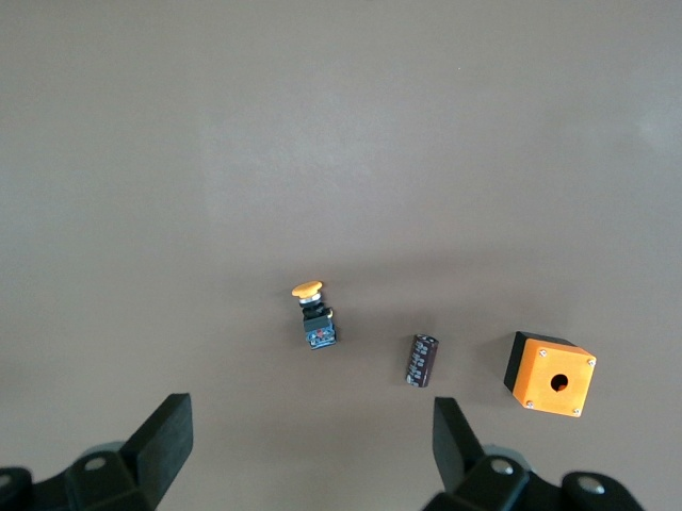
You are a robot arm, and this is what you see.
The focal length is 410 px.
The z-distance from the camera to the dark cylinder located at (422, 360) is 51.8 cm.
The z-distance from the camera to the surface at (536, 101) is 49.9 cm.
The z-distance from the camera to the surface at (481, 435) is 56.1 cm.
The z-distance from the camera to the orange box located at (550, 374) is 48.2 cm.
The z-distance from the camera to the orange-capped button located at (315, 315) is 51.0 cm.
The z-distance from the camera to the surface at (33, 115) is 50.5 cm.
